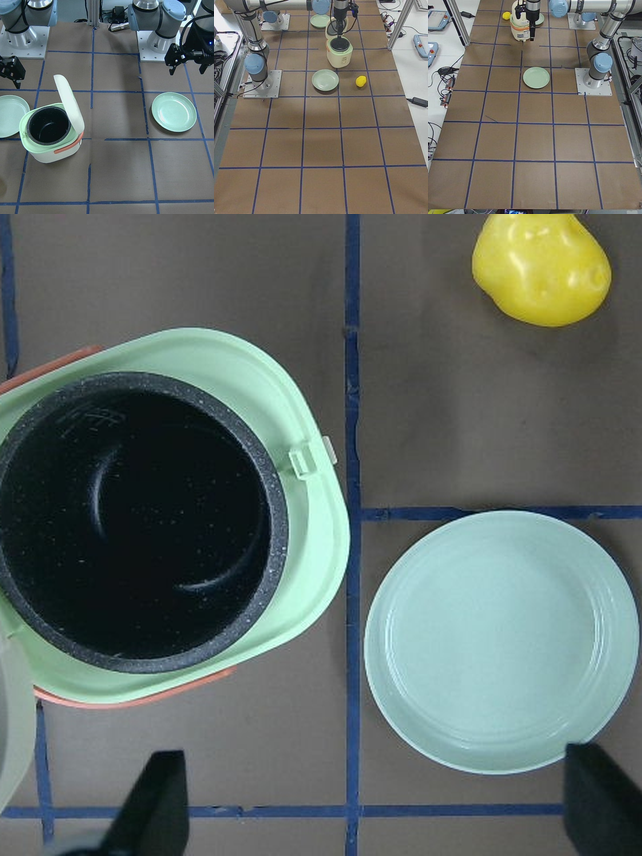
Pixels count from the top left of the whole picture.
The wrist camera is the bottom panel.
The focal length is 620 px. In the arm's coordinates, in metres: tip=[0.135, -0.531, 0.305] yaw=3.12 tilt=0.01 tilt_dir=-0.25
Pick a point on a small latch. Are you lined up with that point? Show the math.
Small latch: at (306, 458)
Where the gripper would land: (347, 574)
Gap right in the image ~ -0.022 m
Gap up in the image ~ 0.083 m
Image right, in the arm's axes = (cos(yaw), sin(yaw)) = (cos(3.12), sin(3.12)) = (-1.000, 0.022)
Image up, in the arm's axes = (-sin(yaw), cos(yaw)) = (-0.022, -1.000)
Move = gap right * image right + gap up * image up = -0.022 * (-1.000, 0.022) + 0.083 * (-0.022, -1.000) = (0.020, -0.083) m
New position = tip + move = (0.135, -0.531) + (0.020, -0.083) = (0.155, -0.614) m
Length of the move = sqrt(0.020**2 + (-0.083)**2) = 0.085 m
Lined up (within 0.02 m)? 0.085 >= 0.02, so no
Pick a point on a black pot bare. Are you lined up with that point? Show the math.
Black pot bare: at (128, 520)
Where the gripper would land: (347, 574)
Gap right in the image ~ -0.146 m
Gap up in the image ~ 0.047 m
Image right, in the arm's axes = (cos(yaw), sin(yaw)) = (cos(3.12), sin(3.12)) = (-1.000, 0.022)
Image up, in the arm's axes = (-sin(yaw), cos(yaw)) = (-0.022, -1.000)
Move = gap right * image right + gap up * image up = -0.146 * (-1.000, 0.022) + 0.047 * (-0.022, -1.000) = (0.145, -0.050) m
New position = tip + move = (0.135, -0.531) + (0.145, -0.050) = (0.280, -0.581) m
Length of the move = sqrt(0.145**2 + (-0.050)**2) = 0.153 m
Lined up (within 0.02 m)? 0.153 >= 0.02, so no
